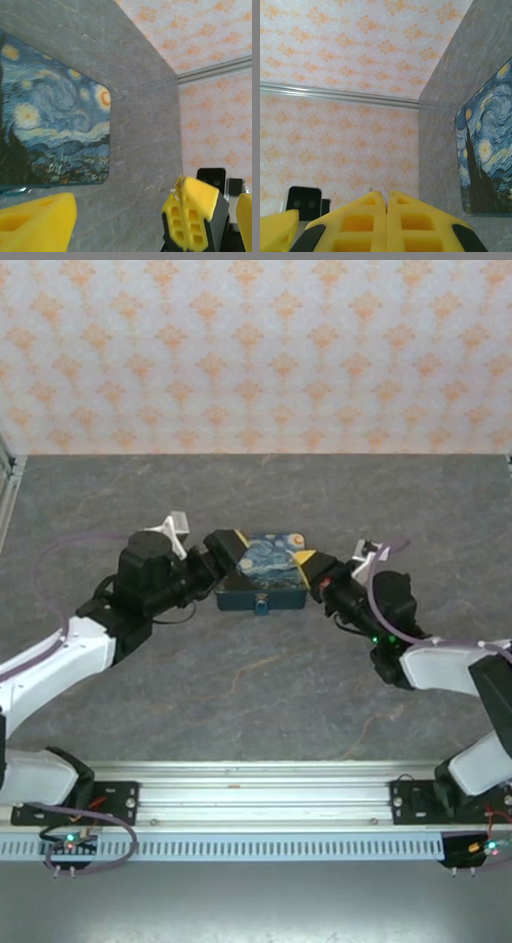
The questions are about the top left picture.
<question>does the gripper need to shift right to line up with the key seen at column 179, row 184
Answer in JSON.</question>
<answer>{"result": true}</answer>
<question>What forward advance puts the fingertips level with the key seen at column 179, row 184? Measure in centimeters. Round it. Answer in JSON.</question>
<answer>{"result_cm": 8}</answer>
